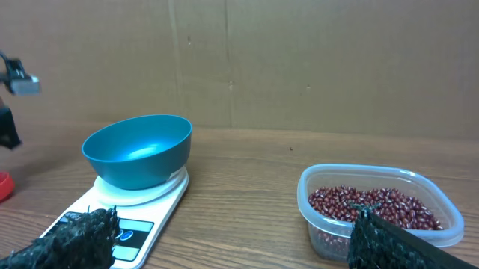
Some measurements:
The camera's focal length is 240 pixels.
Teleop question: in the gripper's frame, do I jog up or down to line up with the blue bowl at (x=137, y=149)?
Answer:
For pointing at the blue bowl at (x=137, y=149), the required vertical shift in the tool frame is down.
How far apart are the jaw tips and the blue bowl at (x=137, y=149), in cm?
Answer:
It measures 40.2 centimeters.
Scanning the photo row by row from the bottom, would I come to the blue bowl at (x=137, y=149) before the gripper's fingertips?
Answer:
No.
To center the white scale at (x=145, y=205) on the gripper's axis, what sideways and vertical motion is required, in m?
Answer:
It's 0.134 meters to the left and 0.170 meters down in the gripper's frame.
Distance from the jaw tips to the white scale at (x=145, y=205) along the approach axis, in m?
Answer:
The white scale at (x=145, y=205) is 0.202 meters ahead.
